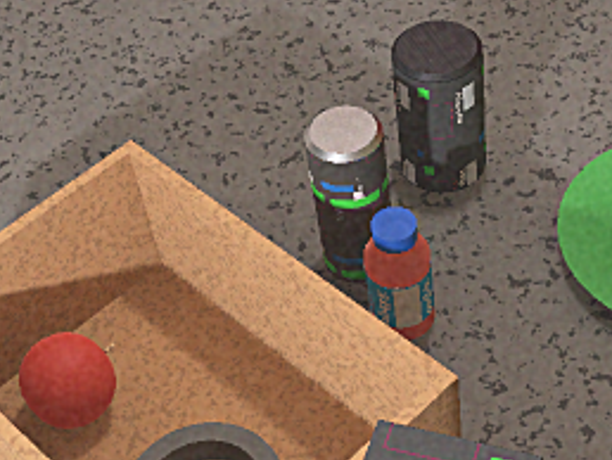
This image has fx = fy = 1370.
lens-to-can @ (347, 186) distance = 0.909 m
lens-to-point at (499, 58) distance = 1.133 m
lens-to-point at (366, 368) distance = 0.852 m
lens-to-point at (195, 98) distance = 1.142 m
